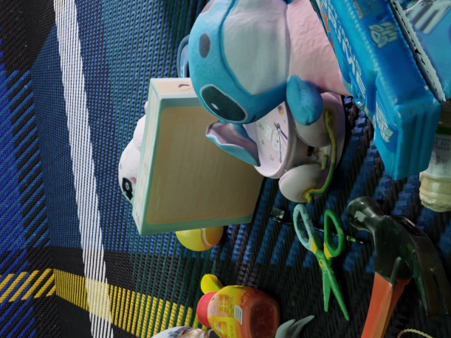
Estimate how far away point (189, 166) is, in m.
0.736
